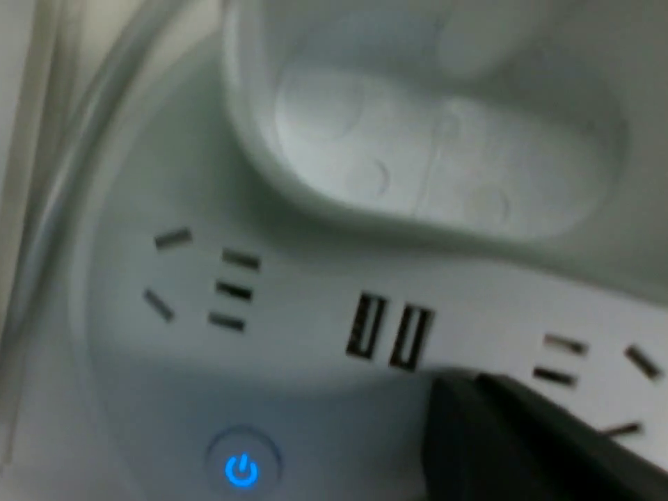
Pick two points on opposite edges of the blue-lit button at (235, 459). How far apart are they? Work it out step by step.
Actual span ≈ 1.5 cm
Opposite edges: (207, 458), (280, 462)
Apparent span = sqrt((280 - 207)^2 + (462 - 458)^2) = 73 px
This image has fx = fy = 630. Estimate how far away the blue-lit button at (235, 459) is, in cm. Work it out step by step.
Distance from the camera = focal length * actual span / apparent span = 630 * 1.5 / 73 = 12.9 cm
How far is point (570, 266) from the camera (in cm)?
11.8
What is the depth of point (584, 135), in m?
0.119
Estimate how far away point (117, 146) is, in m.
0.126
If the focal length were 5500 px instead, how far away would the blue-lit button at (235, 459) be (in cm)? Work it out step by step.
Distance from the camera = focal length * actual span / apparent span = 5500 * 1.5 / 73 = 113.0 cm
